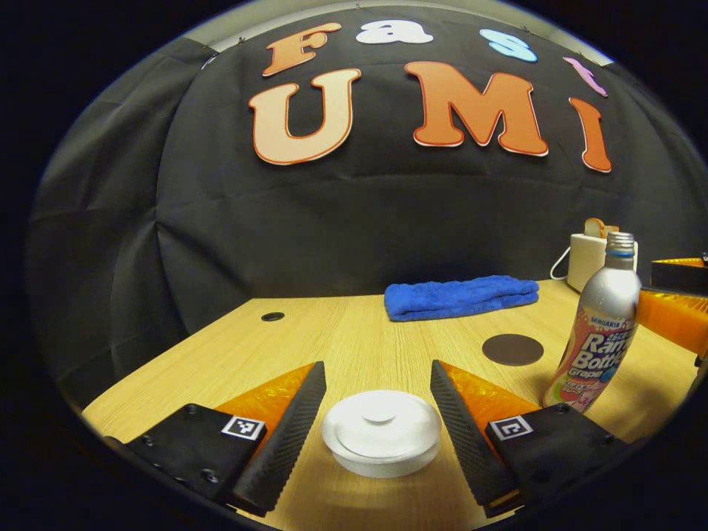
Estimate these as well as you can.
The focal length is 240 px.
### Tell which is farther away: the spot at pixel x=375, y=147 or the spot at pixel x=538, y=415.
spot at pixel x=375, y=147

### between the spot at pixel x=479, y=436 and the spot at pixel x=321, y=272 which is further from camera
spot at pixel x=321, y=272

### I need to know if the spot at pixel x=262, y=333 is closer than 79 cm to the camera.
yep

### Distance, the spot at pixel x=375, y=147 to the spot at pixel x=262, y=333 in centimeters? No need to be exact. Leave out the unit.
52

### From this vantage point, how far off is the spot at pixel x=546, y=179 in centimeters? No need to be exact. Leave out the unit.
40

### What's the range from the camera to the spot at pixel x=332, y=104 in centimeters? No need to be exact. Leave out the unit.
46

